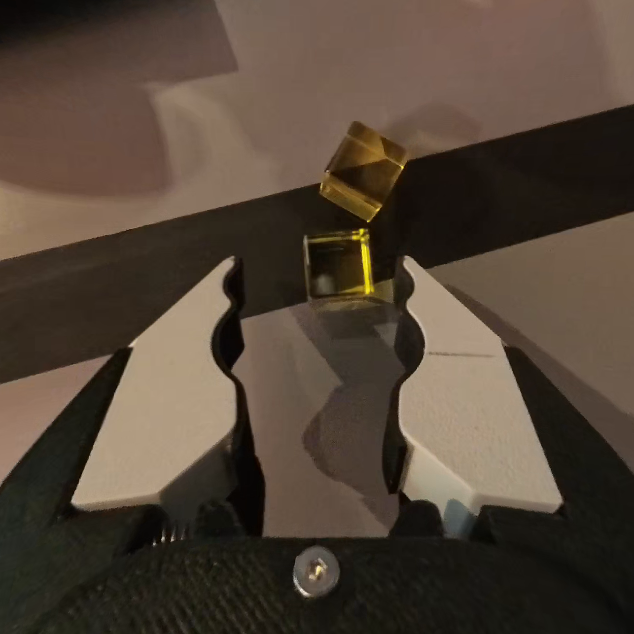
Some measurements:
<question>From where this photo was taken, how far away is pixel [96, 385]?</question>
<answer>0.084 m</answer>
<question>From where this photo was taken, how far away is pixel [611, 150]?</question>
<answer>0.178 m</answer>
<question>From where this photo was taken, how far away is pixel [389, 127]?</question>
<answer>0.172 m</answer>
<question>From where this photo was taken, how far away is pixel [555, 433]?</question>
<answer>0.073 m</answer>
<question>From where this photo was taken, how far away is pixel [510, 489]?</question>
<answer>0.065 m</answer>
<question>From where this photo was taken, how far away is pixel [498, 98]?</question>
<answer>0.175 m</answer>
